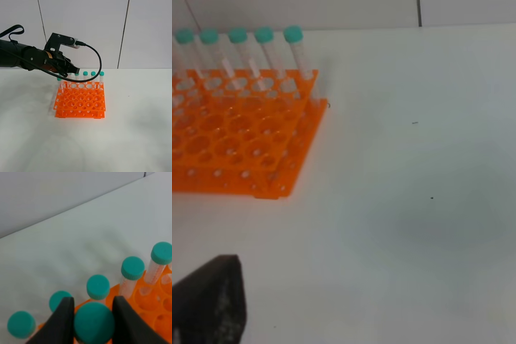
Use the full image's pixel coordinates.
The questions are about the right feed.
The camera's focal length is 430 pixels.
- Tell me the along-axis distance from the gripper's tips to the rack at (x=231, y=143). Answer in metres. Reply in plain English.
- Measured along the approach axis, the fingertips are short of the rack at (x=231, y=143) by 0.370 m.
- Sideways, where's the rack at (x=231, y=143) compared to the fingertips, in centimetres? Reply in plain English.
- To be in line with the rack at (x=231, y=143), the fingertips should slide 18.8 cm to the left.
